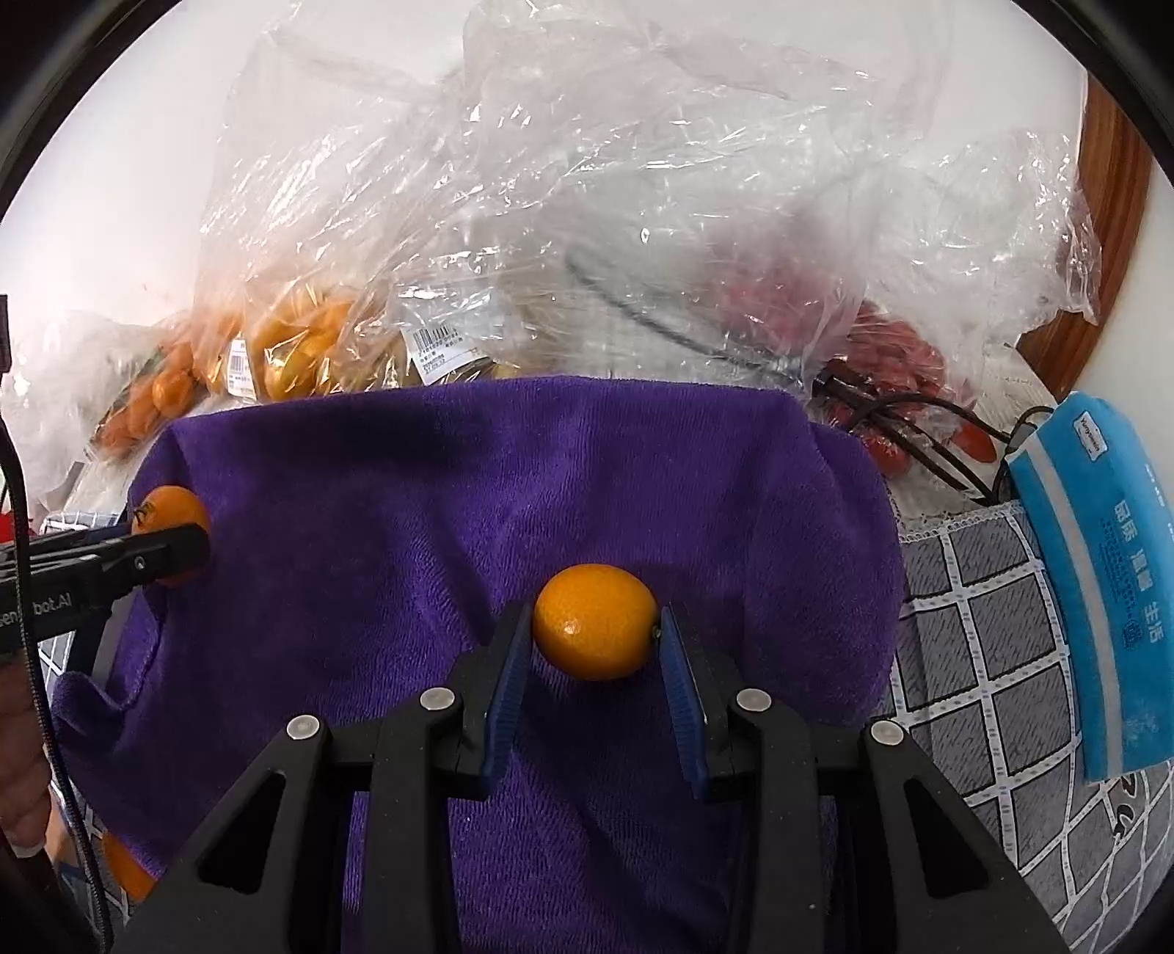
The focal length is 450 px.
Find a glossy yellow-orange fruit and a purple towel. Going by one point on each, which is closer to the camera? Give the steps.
Glossy yellow-orange fruit: at (593, 614), depth ≈ 10.9 cm
Purple towel: at (376, 528), depth ≈ 15.8 cm
Comparison: 10.9 < 15.8
Closer: glossy yellow-orange fruit
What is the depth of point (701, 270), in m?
0.140
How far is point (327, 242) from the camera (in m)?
0.191
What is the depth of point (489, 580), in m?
0.142
